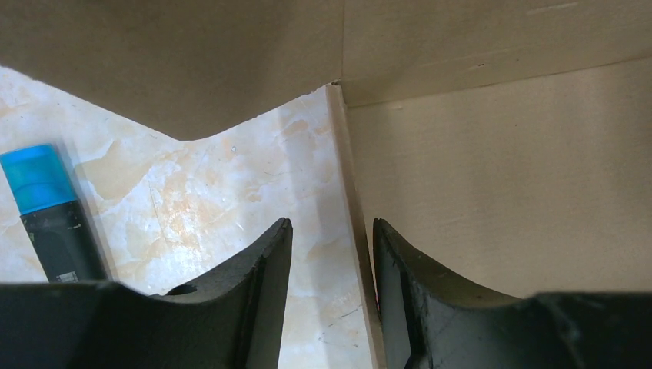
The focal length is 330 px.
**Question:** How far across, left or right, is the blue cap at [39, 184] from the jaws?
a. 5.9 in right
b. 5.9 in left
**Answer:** b

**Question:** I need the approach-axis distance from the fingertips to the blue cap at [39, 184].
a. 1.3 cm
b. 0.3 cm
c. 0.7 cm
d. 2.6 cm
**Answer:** d

